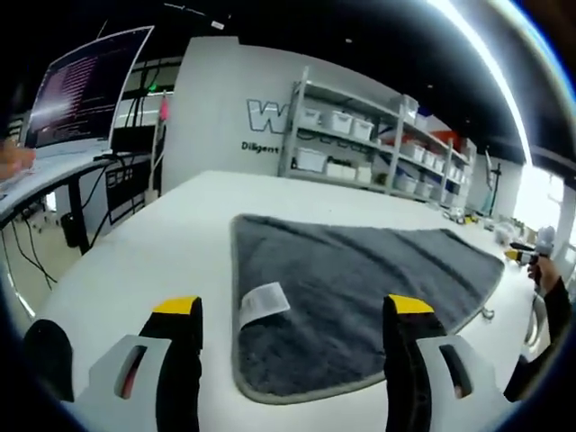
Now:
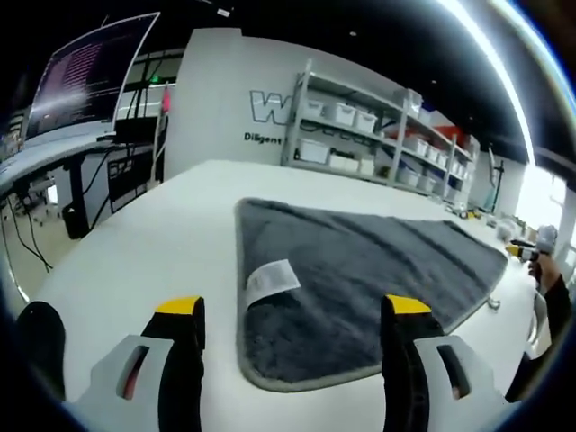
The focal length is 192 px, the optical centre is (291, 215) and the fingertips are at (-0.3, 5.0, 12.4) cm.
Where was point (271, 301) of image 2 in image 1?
[263, 322]
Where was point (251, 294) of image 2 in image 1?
[244, 315]
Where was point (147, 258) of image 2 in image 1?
[146, 276]
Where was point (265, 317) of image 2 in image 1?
[258, 336]
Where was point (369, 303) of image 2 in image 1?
[359, 320]
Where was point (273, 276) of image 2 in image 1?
[265, 299]
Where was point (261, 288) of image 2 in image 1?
[253, 310]
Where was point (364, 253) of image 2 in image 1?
[358, 268]
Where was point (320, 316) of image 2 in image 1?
[310, 334]
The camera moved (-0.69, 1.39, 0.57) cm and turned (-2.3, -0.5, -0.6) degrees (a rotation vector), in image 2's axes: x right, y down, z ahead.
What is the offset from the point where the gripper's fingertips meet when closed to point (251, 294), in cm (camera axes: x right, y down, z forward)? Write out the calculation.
In image 1: (244, 315)
Lens distortion: too large to triangulate
Estimated depth: about 13.4 cm
Right of the camera: about -3.0 cm
Down from the camera: about 6.0 cm
Offset = (right, down, depth) - fingertips = (-3.0, 6.0, 13.4) - (-0.3, 5.0, 12.4) = (-2.7, 1.0, 1.0) cm
Is that point where the fingertips would close? maybe
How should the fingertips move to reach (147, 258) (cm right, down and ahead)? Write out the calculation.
In image 1: (146, 276)
Lens distortion: too large to triangulate
Estimated depth: about 15.5 cm
Right of the camera: about -15.2 cm
Down from the camera: about 4.5 cm
Offset = (right, down, depth) - fingertips = (-15.2, 4.5, 15.5) - (-0.3, 5.0, 12.4) = (-14.9, -0.5, 3.1) cm
Is that point where the fingertips would close? no
